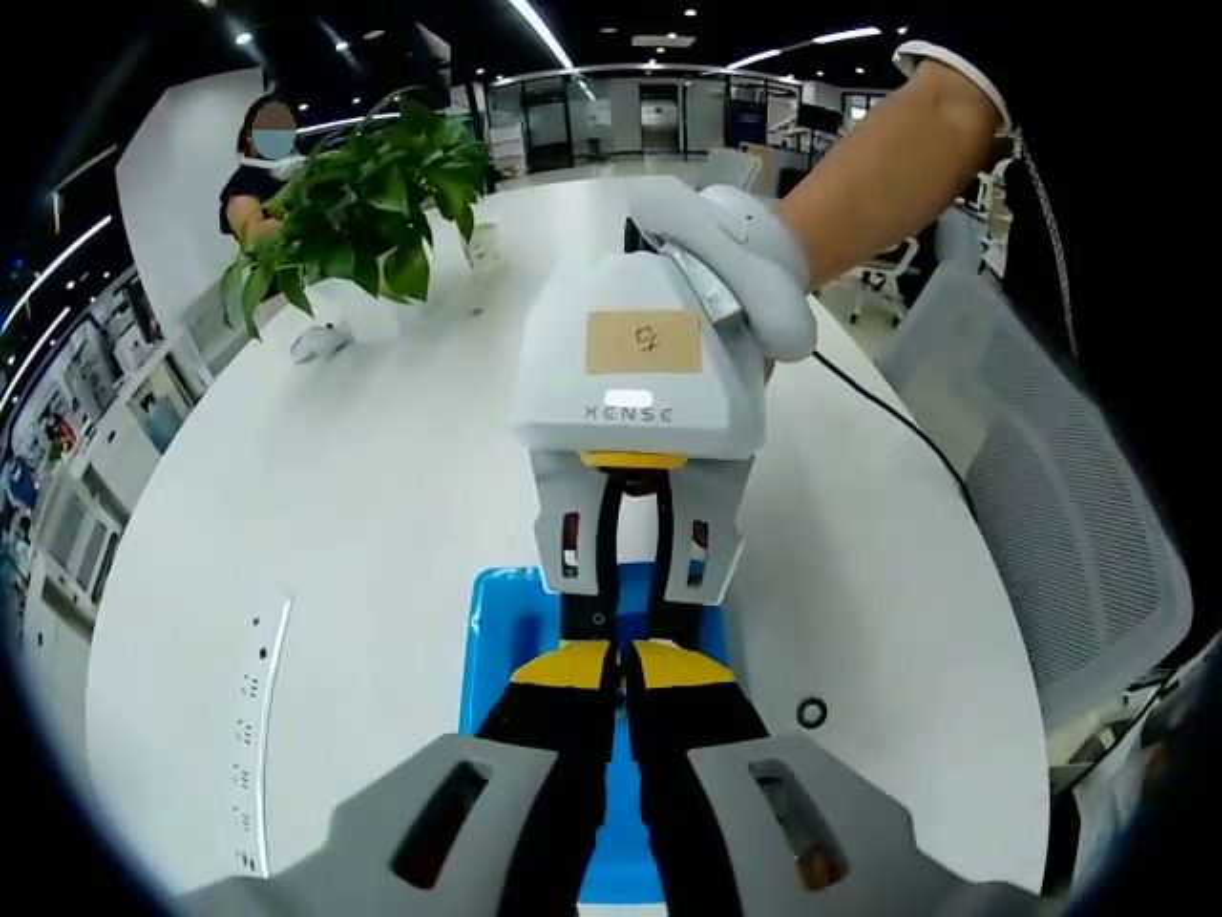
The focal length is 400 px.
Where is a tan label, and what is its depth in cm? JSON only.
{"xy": [625, 342], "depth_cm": 8.7}
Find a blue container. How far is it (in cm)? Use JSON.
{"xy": [516, 616], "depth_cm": 21.9}
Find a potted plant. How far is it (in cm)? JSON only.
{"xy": [350, 211], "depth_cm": 30.2}
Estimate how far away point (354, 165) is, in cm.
30.2
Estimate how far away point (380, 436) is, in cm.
35.5
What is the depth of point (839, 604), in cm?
22.1
